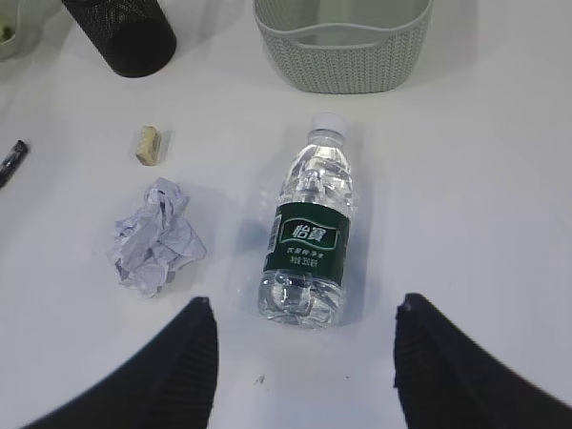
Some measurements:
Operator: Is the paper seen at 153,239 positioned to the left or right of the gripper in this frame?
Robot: Left
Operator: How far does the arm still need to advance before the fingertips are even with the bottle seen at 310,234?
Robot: 20.2 centimetres
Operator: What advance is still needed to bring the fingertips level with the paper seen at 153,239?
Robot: 23.1 centimetres
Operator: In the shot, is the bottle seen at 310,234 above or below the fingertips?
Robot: Above
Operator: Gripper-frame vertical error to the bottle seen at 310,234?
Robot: Down by 8.2 centimetres
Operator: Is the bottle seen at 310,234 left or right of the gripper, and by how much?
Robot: Right by 0.9 centimetres
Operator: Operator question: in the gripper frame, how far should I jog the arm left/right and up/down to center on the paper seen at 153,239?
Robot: Left by 11.3 centimetres, then down by 10.0 centimetres
